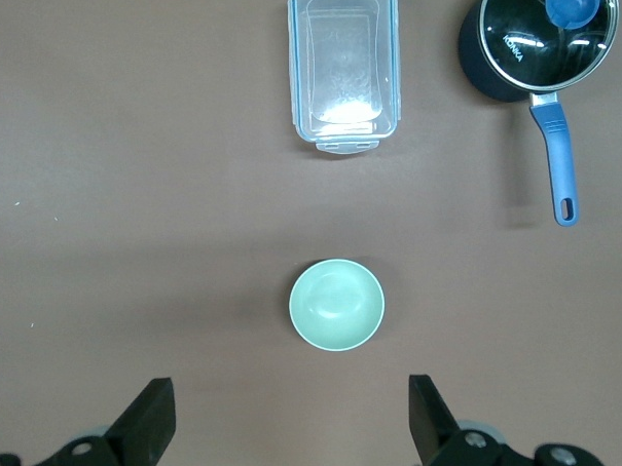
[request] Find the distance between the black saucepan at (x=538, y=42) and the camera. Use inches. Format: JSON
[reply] {"result_in": 20.3}
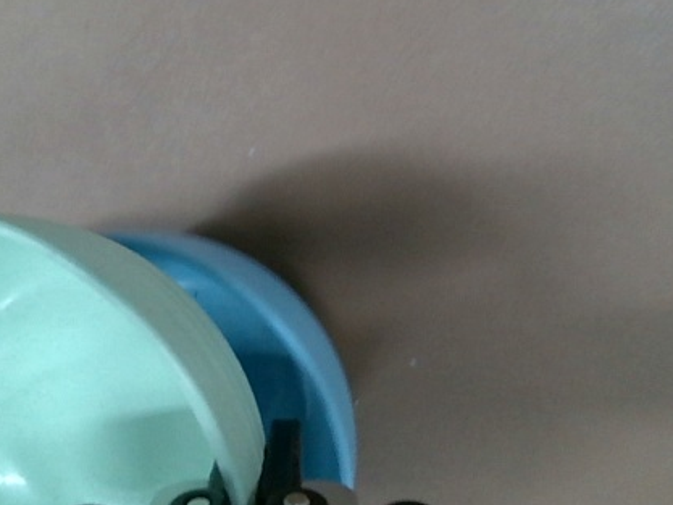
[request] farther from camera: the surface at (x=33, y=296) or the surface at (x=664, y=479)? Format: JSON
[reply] {"result": "surface at (x=664, y=479)"}
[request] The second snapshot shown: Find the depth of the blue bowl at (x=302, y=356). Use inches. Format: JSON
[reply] {"result_in": 6.9}
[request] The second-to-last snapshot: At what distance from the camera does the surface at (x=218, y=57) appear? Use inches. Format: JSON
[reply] {"result_in": 22.4}
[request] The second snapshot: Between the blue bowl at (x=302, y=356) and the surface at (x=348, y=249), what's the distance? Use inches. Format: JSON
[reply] {"result_in": 1.8}
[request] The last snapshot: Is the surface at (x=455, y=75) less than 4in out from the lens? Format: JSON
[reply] {"result": false}
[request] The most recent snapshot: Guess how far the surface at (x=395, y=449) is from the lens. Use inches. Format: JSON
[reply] {"result_in": 8.7}
